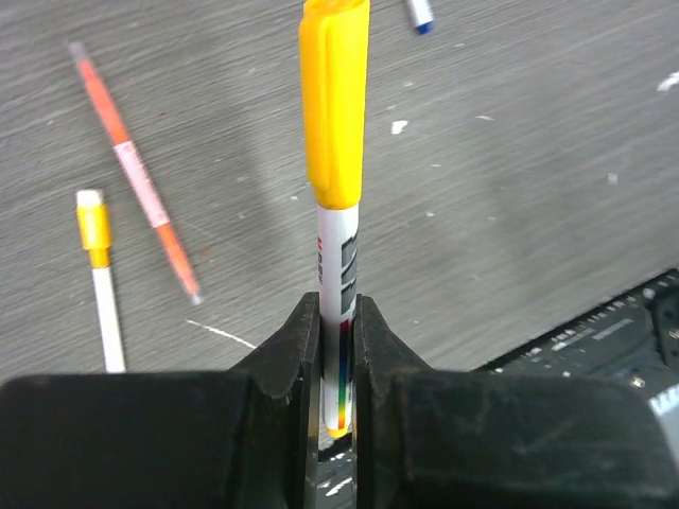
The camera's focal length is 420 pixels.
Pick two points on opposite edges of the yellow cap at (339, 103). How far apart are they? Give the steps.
Actual span ≈ 1.2 cm
Edge pixels: (302, 102), (364, 105)
Apparent span = √((364 - 302)² + (105 - 102)²) = 62 px
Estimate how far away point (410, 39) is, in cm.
26.2
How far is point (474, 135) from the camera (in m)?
0.286
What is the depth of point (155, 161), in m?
0.237
